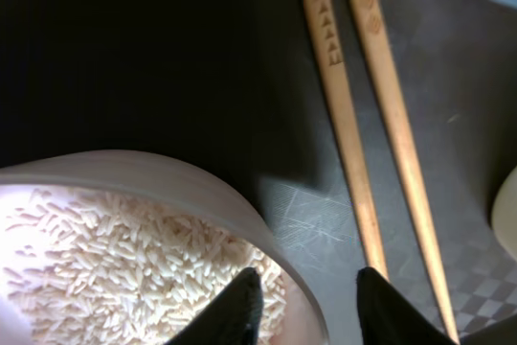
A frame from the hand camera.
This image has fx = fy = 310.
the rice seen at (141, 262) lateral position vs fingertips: 6 centimeters left
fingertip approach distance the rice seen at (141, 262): 1 centimeter
